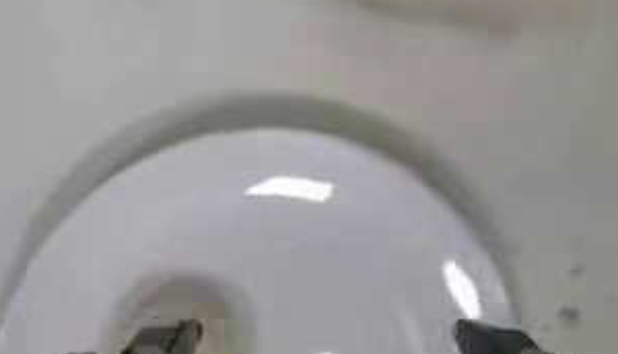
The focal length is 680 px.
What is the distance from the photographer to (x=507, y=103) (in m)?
0.445

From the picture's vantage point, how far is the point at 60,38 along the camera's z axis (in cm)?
40.4

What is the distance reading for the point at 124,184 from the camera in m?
0.383

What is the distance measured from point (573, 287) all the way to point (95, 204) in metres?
0.309

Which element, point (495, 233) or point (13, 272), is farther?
point (495, 233)

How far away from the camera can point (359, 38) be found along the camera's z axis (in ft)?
1.416

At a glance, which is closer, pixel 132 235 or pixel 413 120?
pixel 132 235

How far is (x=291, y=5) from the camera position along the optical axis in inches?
16.76

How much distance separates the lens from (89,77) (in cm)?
40.6

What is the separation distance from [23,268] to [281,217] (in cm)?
15.6

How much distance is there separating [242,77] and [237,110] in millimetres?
21

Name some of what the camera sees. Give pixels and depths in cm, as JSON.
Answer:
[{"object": "bun", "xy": [217, 352], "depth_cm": 40.7}, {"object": "plate", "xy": [293, 245], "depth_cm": 41.4}]

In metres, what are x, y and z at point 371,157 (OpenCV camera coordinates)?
(0.037, -0.012, 0.404)

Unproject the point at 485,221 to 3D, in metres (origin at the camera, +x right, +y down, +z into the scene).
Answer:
(0.114, 0.029, 0.440)

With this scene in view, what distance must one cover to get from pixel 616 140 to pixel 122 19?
0.332 metres

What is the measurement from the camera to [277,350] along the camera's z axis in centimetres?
41.5

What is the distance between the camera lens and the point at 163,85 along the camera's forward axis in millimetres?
412
